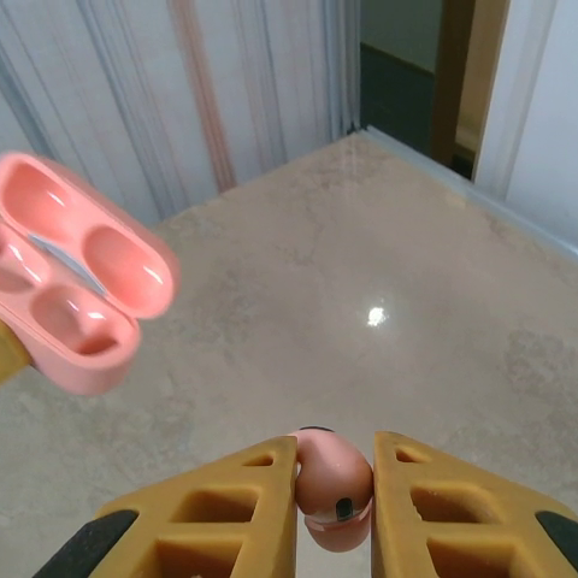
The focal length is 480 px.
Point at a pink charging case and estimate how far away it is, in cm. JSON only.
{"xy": [62, 265], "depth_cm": 13.3}
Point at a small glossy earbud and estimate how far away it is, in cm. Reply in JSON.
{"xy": [334, 482], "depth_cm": 8.3}
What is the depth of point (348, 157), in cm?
77.9
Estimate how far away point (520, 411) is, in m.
0.46
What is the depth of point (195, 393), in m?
0.49
